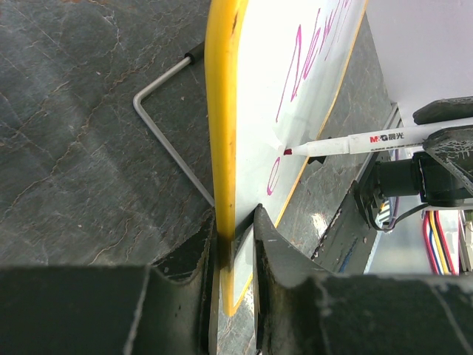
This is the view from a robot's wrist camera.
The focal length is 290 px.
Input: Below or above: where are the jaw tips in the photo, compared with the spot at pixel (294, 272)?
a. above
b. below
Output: a
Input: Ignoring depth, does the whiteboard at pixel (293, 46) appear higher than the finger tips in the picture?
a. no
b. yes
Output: b
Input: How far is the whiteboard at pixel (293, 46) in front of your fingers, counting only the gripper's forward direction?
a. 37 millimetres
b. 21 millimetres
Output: b
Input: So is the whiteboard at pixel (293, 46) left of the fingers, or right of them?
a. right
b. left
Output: a
